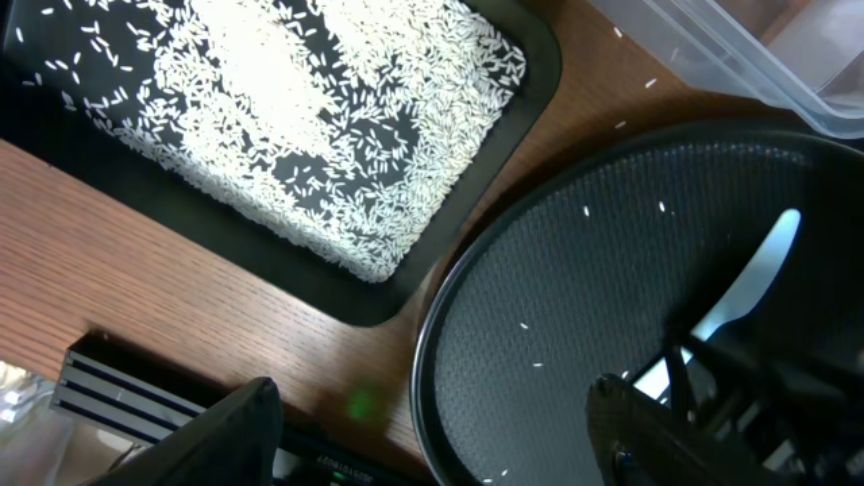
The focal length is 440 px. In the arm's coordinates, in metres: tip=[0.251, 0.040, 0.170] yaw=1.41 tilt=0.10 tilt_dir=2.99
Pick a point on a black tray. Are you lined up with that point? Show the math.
Black tray: at (51, 132)
Going straight down, the gripper lands at: (434, 195)
Error right in the picture ≈ -0.212 m
Error up in the picture ≈ 0.034 m
Picture right, in the arm's axes = (cos(yaw), sin(yaw)) = (cos(1.41), sin(1.41)) = (0.160, 0.987)
Picture up, in the arm's axes = (-sin(yaw), cos(yaw)) = (-0.987, 0.160)
Move = error right × picture right + error up × picture up = -0.212 × (0.160, 0.987) + 0.034 × (-0.987, 0.160) = (-0.067, -0.204) m
Goal = tip + move = (0.251, 0.040) + (-0.067, -0.204) = (0.184, -0.164) m
Length of the move = √((-0.067)² + (-0.204)²) = 0.215 m
Lined up (within 0.02 m)? 0.215 ≥ 0.02, so no
